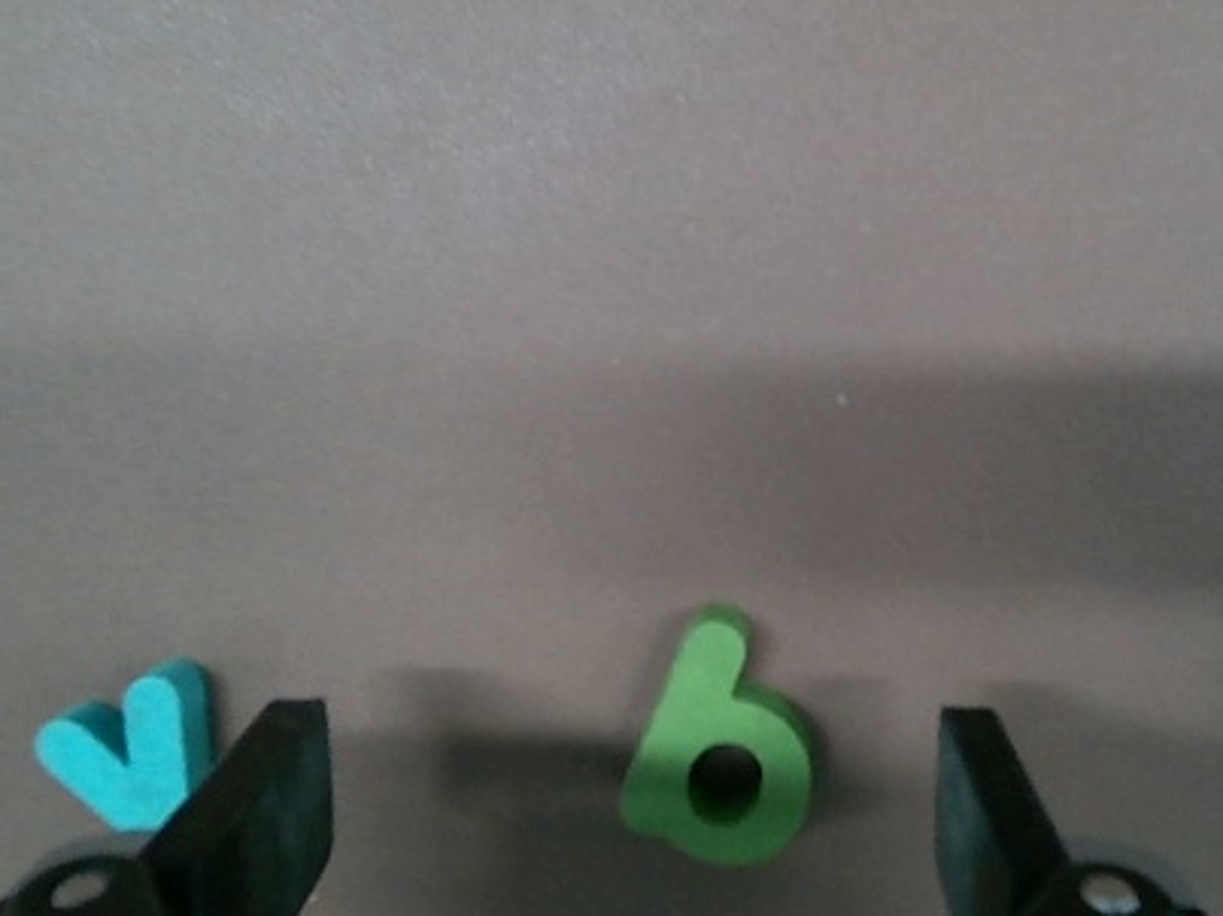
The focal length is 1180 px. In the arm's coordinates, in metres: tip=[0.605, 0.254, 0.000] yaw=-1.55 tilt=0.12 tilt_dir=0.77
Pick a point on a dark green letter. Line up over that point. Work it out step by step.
Dark green letter: at (723, 738)
Where the gripper would land: (643, 747)
Error right in the picture: about 0.012 m
Error up in the picture: about 0.003 m
Picture right, in the arm's axes = (cos(yaw), sin(yaw)) = (cos(-1.55), sin(-1.55)) = (0.021, -1.000)
Picture up, in the arm's axes = (-sin(yaw), cos(yaw)) = (1.000, 0.021)
Move = error right * picture right + error up * picture up = 0.012 * (0.021, -1.000) + 0.003 * (1.000, 0.021) = (0.003, -0.012) m
Target = tip + move = (0.605, 0.254) + (0.003, -0.012) = (0.608, 0.242) m
Length of the move = sqrt(0.003^2 + (-0.012)^2) = 0.012 m
Lined up before the move (within 0.02 m)? 0.012 < 0.02, so yes
